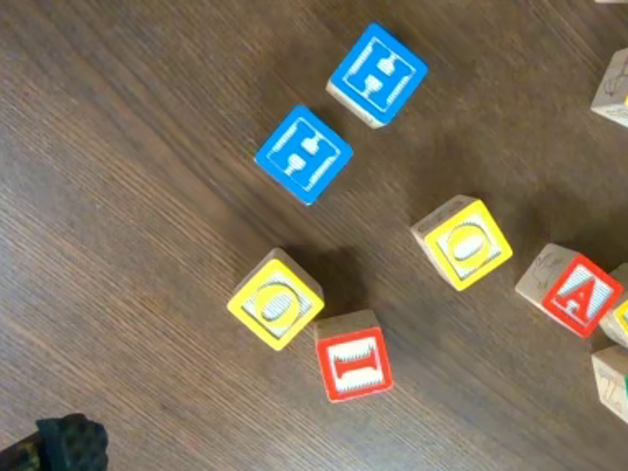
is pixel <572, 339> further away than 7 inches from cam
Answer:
Yes.
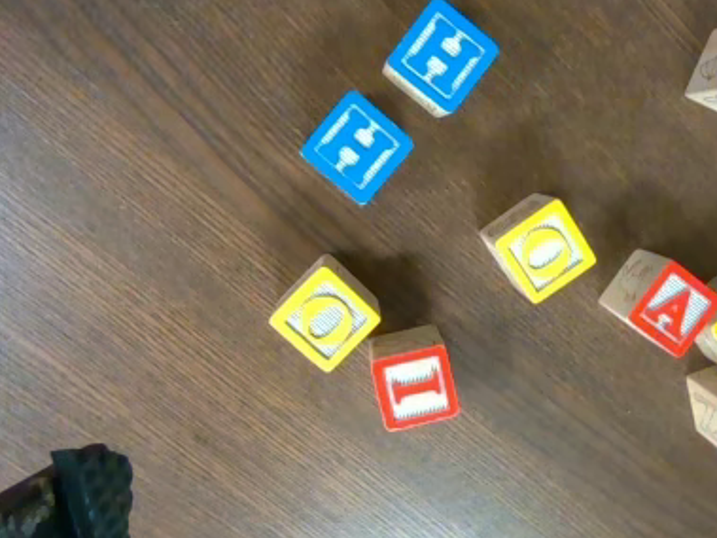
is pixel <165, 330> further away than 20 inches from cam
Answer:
No.
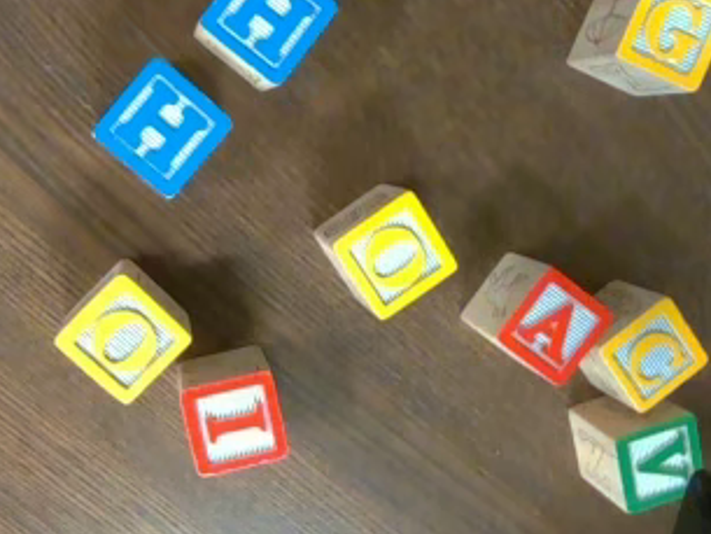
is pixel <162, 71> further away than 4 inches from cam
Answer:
Yes.
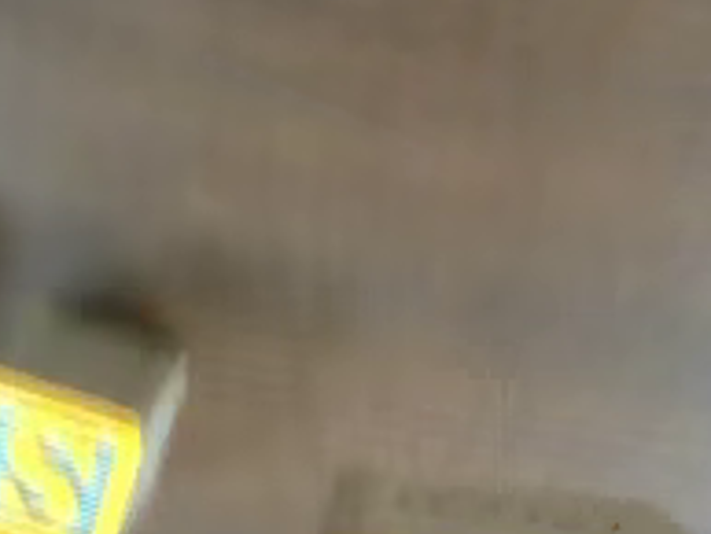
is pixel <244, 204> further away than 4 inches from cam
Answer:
Yes.
